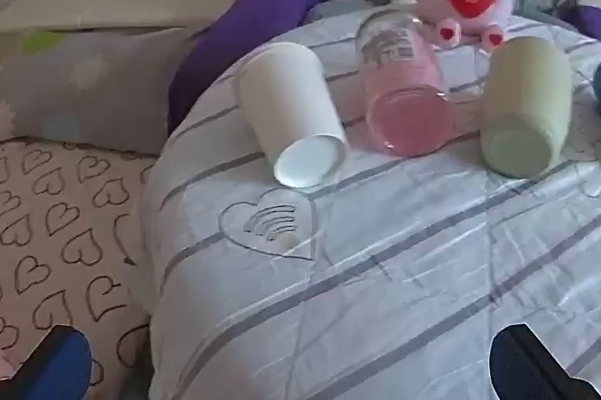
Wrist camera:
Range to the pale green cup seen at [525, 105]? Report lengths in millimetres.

It's about 312 millimetres away.

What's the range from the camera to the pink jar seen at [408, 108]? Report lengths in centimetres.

It's 33.4 centimetres away.

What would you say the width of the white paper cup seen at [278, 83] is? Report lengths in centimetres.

5.9 centimetres or so.

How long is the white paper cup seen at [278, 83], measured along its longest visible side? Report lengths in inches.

It comes to about 4.2 inches.

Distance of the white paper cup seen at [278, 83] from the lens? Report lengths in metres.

Its depth is about 0.333 metres.

